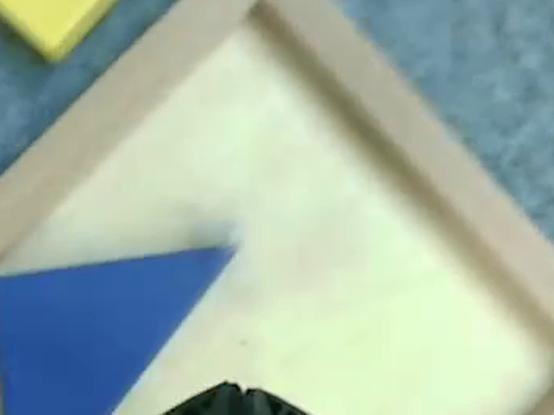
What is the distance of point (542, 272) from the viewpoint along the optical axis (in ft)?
0.47

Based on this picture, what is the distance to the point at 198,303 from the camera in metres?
0.15

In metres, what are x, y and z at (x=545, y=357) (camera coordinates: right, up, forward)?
(0.056, -0.031, 0.147)

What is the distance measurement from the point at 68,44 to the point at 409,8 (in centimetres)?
7.0

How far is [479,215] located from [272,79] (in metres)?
0.05

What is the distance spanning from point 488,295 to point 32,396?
94 mm

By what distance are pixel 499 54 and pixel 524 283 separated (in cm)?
4.9

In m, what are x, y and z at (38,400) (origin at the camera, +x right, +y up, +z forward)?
(-0.047, -0.038, 0.138)

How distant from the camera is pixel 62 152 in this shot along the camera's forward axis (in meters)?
0.14

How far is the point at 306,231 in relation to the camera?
0.15 metres

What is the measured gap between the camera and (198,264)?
0.14m

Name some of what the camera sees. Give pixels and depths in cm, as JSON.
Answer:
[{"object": "blue triangle", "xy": [89, 341], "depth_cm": 13.9}, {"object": "tray", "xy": [428, 128], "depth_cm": 14.5}]

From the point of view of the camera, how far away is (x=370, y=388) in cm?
14.7

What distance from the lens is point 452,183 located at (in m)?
0.14

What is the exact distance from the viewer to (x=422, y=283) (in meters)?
0.15
